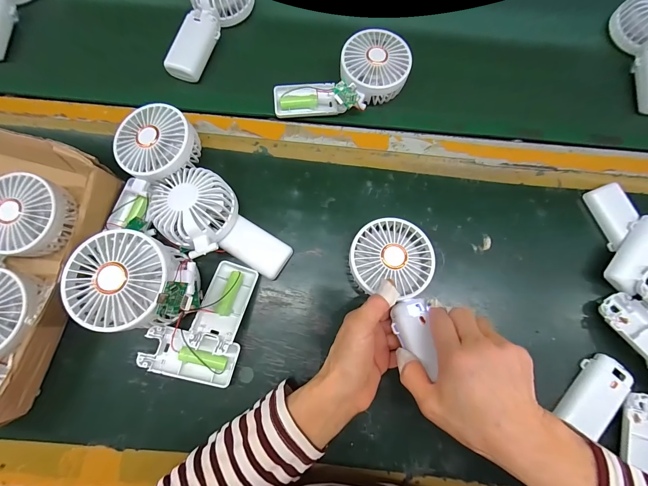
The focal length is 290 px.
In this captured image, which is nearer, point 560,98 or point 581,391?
point 581,391

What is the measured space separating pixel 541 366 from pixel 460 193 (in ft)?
0.72

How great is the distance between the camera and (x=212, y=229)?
312mm

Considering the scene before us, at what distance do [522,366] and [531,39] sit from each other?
57.7 cm

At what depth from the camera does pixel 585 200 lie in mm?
371

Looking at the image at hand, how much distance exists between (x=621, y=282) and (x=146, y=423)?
0.55m

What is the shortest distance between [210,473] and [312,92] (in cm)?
42.2

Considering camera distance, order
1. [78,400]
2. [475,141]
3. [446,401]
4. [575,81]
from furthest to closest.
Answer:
[575,81] → [475,141] → [78,400] → [446,401]

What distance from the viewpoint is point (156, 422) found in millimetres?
306

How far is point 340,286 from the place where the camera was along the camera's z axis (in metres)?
0.34

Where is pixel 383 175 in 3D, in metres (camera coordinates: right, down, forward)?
(0.075, -0.085, 0.370)

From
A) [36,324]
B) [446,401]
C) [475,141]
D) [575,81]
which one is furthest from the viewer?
[575,81]

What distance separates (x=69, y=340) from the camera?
1.077 ft

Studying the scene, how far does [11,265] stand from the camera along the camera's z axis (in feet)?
1.09

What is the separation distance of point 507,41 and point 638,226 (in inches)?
15.47

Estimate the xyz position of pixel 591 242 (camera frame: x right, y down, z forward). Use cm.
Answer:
(33.0, 0.0, 36.2)

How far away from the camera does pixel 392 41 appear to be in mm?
378

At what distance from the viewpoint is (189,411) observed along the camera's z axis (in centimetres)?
31.2

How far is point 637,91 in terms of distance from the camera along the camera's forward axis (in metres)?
0.41

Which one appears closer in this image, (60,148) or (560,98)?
(60,148)

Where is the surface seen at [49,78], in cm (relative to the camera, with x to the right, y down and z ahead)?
(-48.4, -29.0, 51.7)

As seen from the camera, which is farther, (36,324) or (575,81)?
(575,81)

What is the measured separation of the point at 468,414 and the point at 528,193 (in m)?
0.29
